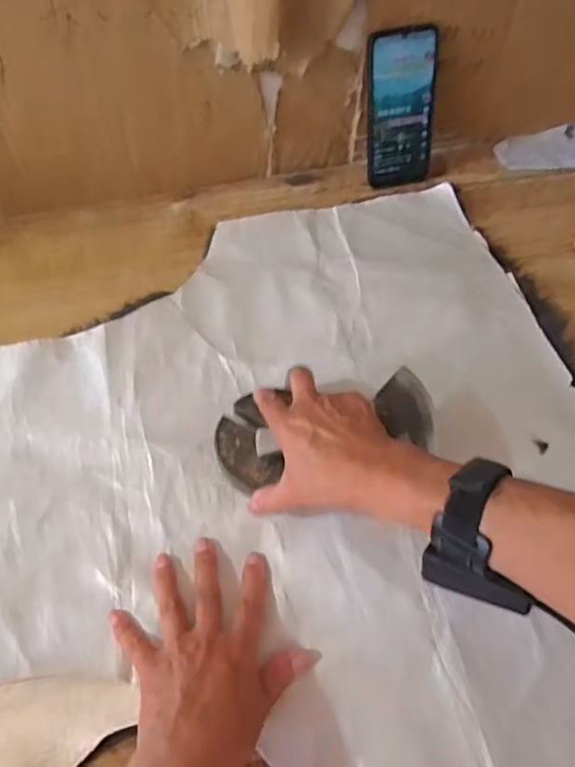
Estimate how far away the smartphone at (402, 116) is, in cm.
65.8
